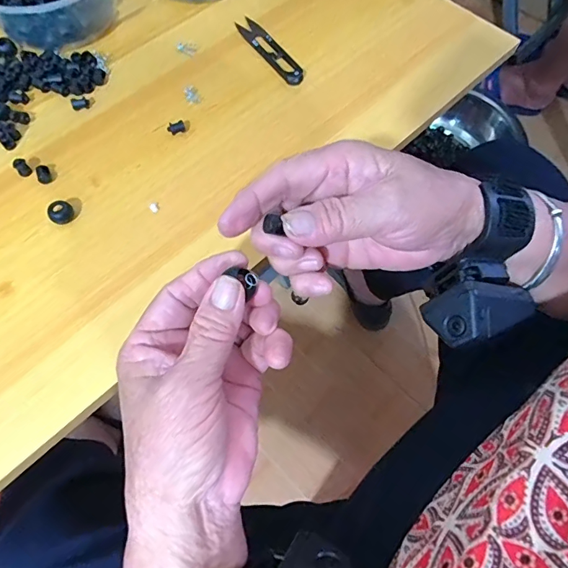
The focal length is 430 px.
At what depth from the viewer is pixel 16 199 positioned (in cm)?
32.9

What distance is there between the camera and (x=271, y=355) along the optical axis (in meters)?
0.199

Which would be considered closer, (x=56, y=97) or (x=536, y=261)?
(x=536, y=261)

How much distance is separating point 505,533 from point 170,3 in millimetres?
491

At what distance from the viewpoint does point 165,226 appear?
12.74 inches

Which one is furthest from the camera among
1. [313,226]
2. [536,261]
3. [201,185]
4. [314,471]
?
[314,471]

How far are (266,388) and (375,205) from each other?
1.957ft

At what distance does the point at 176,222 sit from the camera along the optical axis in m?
0.325

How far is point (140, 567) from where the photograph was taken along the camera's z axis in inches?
6.91

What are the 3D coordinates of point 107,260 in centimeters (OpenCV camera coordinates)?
(-12.8, -1.7, 31.3)

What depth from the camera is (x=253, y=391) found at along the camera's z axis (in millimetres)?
224

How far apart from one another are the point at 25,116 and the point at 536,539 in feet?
1.419

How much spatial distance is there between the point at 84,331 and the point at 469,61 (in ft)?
1.305

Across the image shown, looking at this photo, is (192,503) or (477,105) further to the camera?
(477,105)

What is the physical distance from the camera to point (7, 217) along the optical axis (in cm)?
32.2

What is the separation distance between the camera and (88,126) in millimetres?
362

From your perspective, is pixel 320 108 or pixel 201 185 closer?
pixel 201 185

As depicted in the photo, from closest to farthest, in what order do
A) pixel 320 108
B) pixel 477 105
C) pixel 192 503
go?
pixel 192 503, pixel 320 108, pixel 477 105

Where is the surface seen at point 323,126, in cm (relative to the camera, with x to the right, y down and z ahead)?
(3.4, -13.4, 36.8)

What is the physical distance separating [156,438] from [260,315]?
71mm

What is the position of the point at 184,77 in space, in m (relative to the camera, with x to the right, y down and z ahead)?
(-0.089, -0.184, 0.384)

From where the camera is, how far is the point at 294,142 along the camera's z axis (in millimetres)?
361

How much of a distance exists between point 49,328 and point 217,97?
0.769 ft
